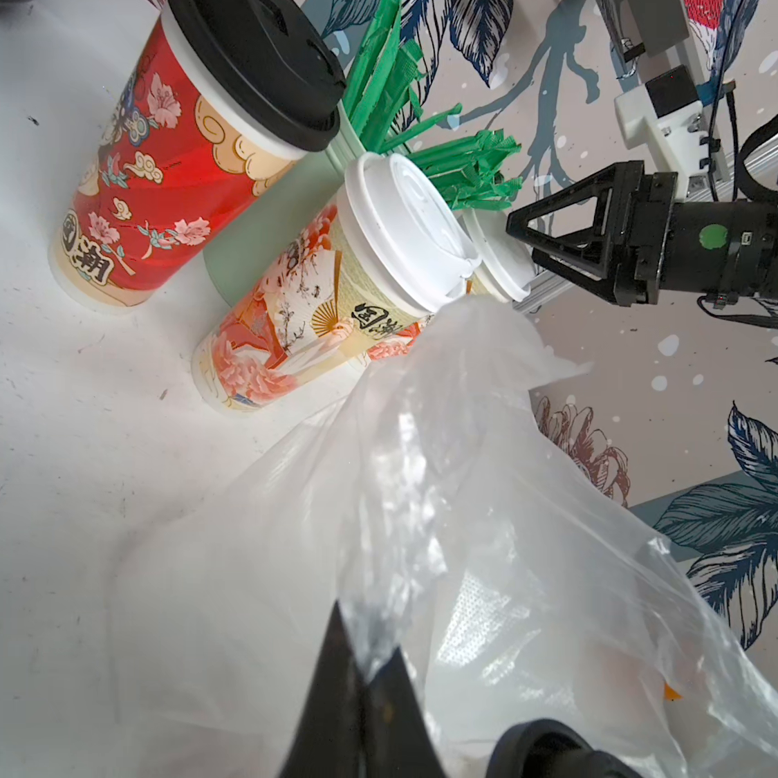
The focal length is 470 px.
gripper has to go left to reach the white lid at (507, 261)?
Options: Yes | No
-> No
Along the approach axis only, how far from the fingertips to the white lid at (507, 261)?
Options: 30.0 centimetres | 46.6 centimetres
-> 30.0 centimetres
